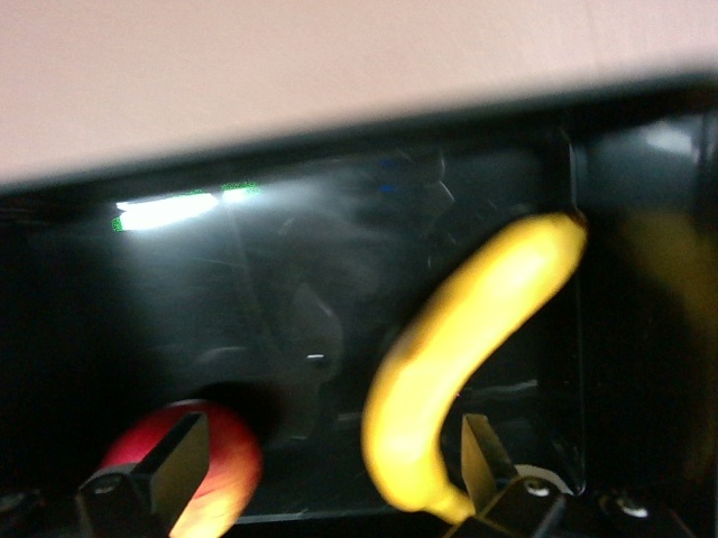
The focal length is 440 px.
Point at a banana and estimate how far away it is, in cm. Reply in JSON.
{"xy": [519, 269], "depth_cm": 19.6}
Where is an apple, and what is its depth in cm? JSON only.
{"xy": [228, 487], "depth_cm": 21.7}
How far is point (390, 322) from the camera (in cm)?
24.7
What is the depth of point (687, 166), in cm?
15.9
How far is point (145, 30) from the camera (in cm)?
21.9
